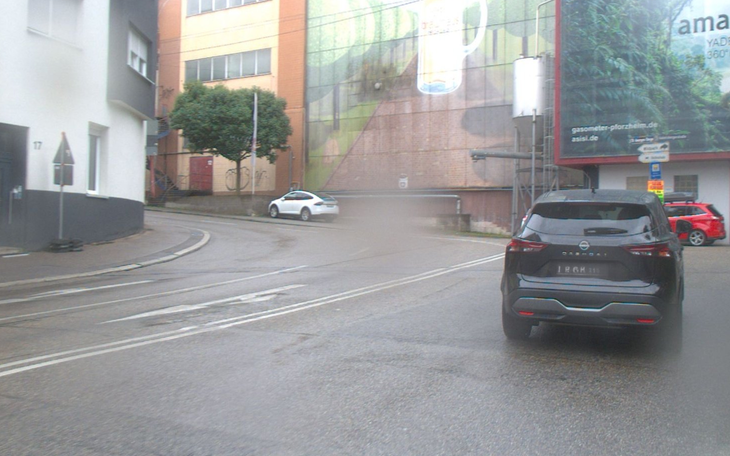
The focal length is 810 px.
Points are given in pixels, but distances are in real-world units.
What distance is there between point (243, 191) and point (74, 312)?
48.1 metres

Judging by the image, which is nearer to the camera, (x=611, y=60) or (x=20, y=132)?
(x=20, y=132)

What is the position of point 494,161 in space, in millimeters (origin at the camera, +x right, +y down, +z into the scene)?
(7656, -3785, 47760)

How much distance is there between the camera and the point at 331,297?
41.0 feet

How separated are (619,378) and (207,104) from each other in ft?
148

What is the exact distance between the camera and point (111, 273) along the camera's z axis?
58.8 ft

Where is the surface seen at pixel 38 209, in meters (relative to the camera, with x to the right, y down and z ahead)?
(-8.45, -0.46, 20.75)

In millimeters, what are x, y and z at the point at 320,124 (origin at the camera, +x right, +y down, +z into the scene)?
(-3050, -6824, 55277)

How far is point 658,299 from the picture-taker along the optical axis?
7.58 metres

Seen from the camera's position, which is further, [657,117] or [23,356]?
[657,117]

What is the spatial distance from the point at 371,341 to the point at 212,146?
43.4 m

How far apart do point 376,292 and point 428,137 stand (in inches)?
1507

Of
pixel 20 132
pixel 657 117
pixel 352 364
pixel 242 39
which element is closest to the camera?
pixel 352 364

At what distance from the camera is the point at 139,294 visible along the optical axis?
1326 centimetres

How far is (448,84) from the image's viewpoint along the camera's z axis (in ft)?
162

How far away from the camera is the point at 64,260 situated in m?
19.3

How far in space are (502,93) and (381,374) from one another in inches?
1659

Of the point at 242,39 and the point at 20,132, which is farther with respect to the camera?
the point at 242,39

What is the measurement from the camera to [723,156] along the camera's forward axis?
33525 mm

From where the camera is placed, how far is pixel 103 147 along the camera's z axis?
23964 millimetres

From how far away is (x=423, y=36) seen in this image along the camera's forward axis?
166ft

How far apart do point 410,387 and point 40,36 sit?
17494 millimetres

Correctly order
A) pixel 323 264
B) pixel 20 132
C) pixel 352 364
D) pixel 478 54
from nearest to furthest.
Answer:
pixel 352 364
pixel 323 264
pixel 20 132
pixel 478 54
